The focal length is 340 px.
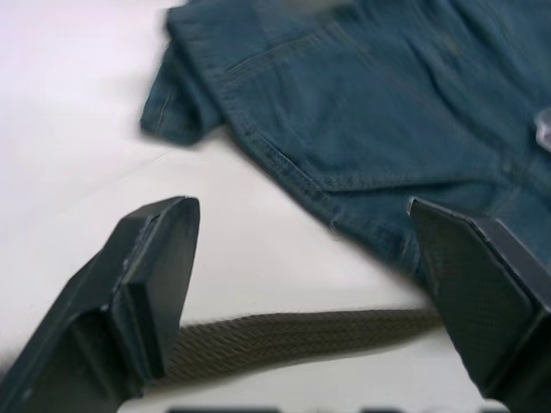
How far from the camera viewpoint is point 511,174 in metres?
0.267

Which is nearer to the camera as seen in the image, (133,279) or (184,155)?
(133,279)

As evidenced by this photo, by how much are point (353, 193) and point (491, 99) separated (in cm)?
18.4

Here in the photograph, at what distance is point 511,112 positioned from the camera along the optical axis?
0.305 meters

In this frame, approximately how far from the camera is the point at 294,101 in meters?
0.277

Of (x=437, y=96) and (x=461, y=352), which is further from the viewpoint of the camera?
(x=437, y=96)

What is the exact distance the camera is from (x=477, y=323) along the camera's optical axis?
0.229 ft

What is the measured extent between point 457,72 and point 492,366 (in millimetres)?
332

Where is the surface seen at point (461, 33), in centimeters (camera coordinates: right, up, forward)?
(20.4, 18.5, 35.3)

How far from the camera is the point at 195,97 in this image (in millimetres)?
253

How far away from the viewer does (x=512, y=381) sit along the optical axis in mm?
63

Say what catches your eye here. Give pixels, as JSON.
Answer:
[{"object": "braided belt", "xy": [294, 341]}]

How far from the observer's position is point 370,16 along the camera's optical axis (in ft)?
1.107

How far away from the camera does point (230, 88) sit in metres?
0.260

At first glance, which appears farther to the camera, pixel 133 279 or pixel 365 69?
pixel 365 69

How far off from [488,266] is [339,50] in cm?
29.1

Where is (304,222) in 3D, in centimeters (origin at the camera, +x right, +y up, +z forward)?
(2.4, -1.1, 24.3)

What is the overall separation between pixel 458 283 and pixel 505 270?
0.049 feet
